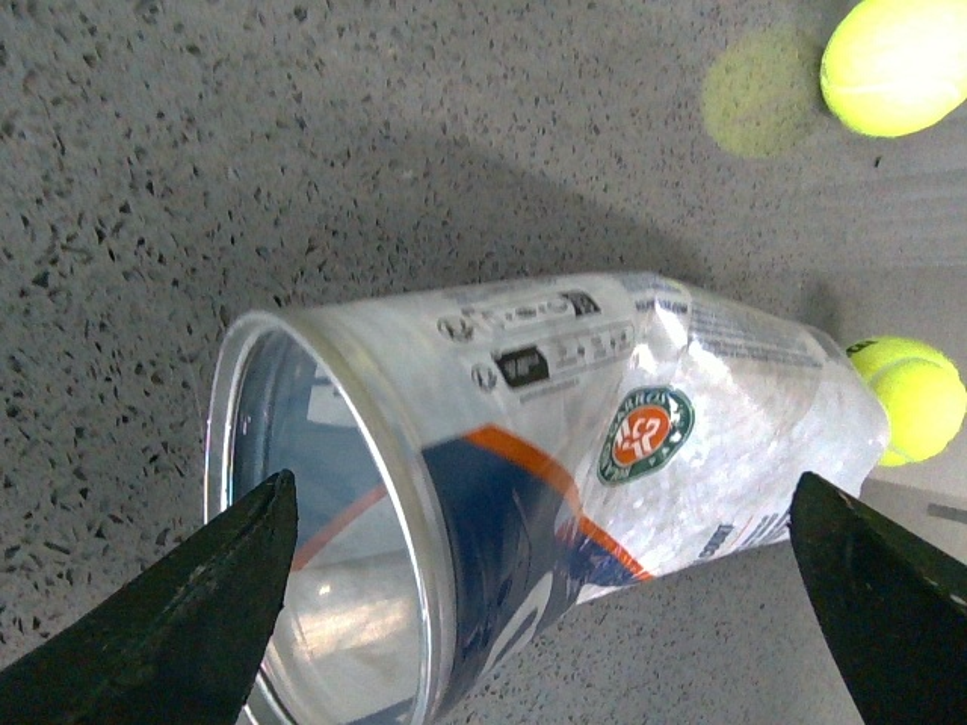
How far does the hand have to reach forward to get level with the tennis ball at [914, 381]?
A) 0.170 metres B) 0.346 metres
A
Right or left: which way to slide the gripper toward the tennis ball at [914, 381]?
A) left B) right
B
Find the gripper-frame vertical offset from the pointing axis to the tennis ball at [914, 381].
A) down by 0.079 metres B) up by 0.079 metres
A
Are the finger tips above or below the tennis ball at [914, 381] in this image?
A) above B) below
B
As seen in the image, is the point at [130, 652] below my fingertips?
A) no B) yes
B
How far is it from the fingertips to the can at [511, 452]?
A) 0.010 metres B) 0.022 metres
A
